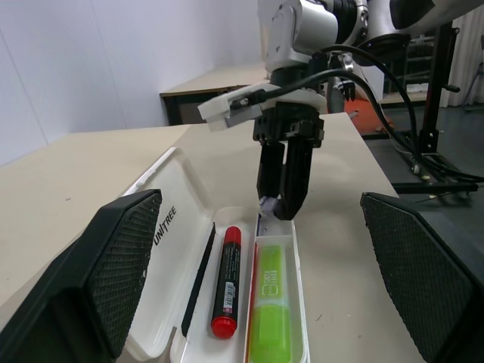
estimated depth of the red marker = 21 cm.
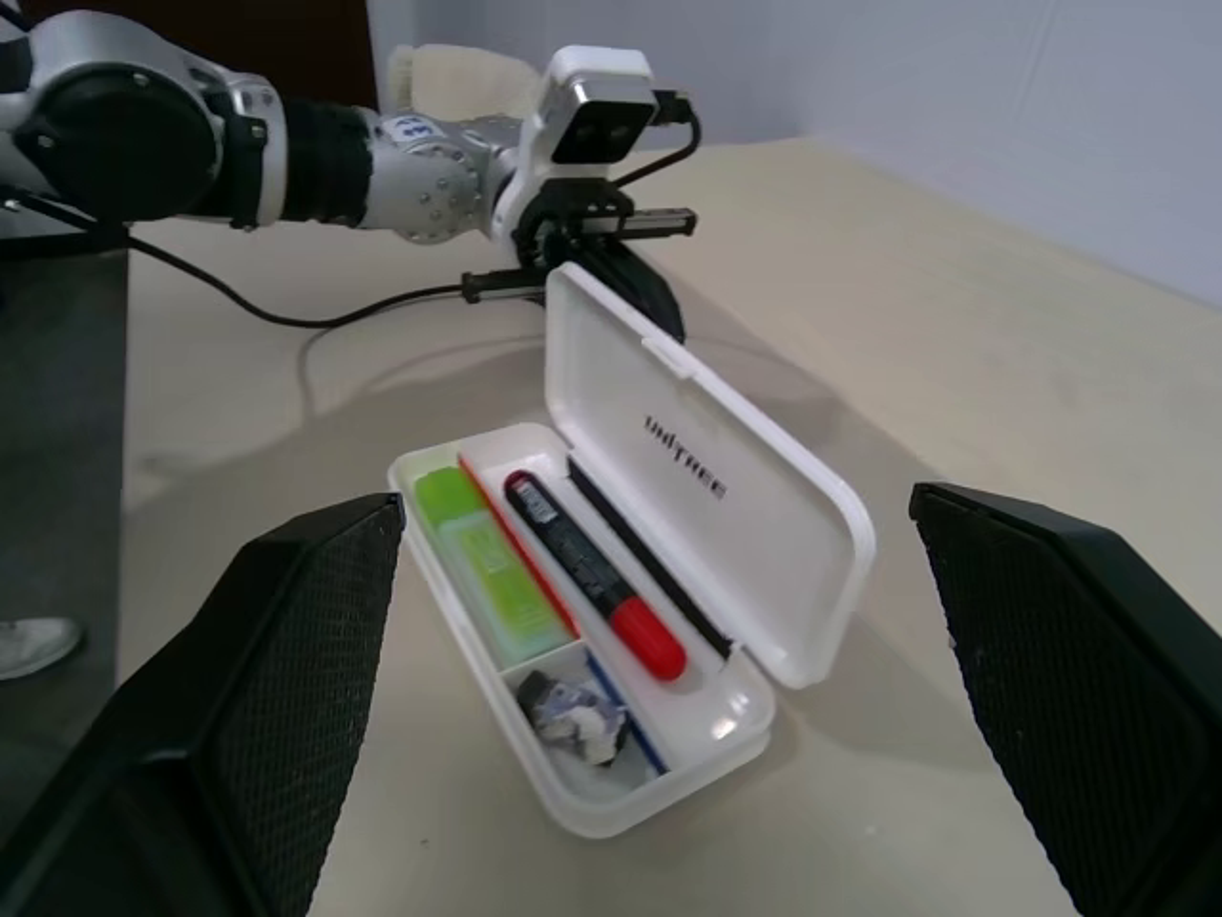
estimated depth of the red marker at (634, 621) = 28 cm.
